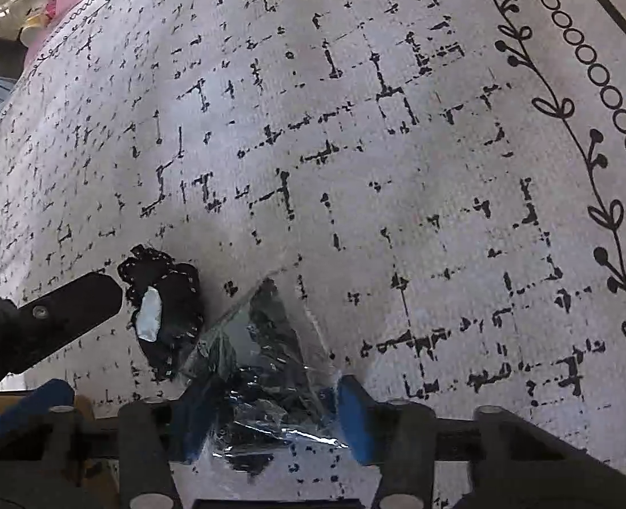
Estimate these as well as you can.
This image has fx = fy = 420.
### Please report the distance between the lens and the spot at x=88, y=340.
251mm

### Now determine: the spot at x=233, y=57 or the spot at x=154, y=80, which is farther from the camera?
the spot at x=154, y=80

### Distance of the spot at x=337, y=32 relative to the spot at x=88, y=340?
241mm

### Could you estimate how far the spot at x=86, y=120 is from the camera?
330mm

